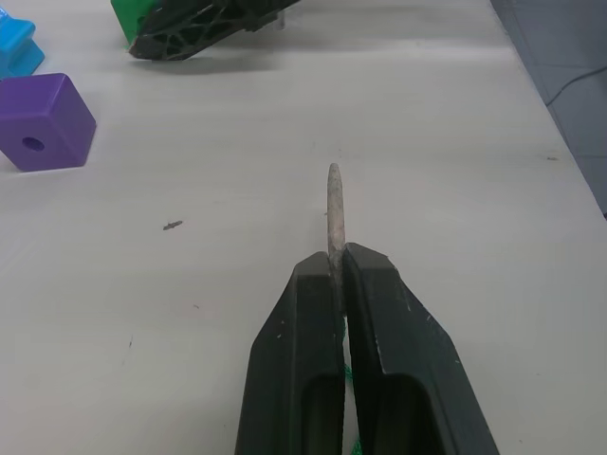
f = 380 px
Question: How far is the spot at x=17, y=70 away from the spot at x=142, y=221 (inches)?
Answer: Somewhere around 5.2 in.

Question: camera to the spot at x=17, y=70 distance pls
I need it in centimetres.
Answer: That's 19.6 cm.

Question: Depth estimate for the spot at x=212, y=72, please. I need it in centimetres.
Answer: Estimated at 20.0 cm.

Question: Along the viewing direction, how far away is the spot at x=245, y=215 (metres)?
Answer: Roughly 0.143 m.

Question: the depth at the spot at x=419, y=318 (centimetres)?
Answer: That's 6.7 cm.

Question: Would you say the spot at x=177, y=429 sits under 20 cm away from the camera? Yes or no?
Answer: yes

